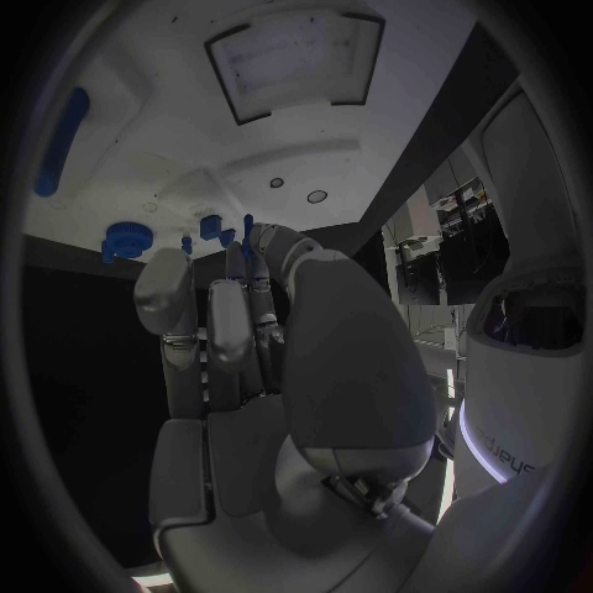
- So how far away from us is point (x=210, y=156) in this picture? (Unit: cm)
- approx. 9.9 cm
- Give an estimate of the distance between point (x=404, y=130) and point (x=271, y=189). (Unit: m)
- approx. 0.130 m
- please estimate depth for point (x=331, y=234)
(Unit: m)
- approx. 0.329 m
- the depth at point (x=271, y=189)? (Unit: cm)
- approx. 15.1 cm
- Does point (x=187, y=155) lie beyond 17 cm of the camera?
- no
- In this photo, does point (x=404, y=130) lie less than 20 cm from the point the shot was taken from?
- yes
